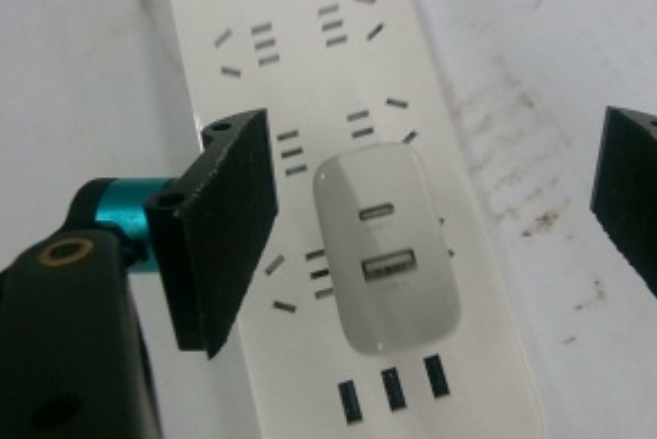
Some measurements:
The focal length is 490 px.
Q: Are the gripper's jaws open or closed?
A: The jaws are open.
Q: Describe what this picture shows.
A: A white USB charger sits on a white power strip on a pale surface, with the dark jaws of a gripper on either side.
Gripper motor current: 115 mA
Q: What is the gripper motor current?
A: 115 mA
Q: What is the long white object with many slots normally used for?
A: It is normally used to supply electricity to several devices at once.
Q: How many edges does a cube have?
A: A cube has 12 edges.
Q: How wide must the gripper open to fit around the charger near (388,246) in cm?
A: about 3.7 centimeters
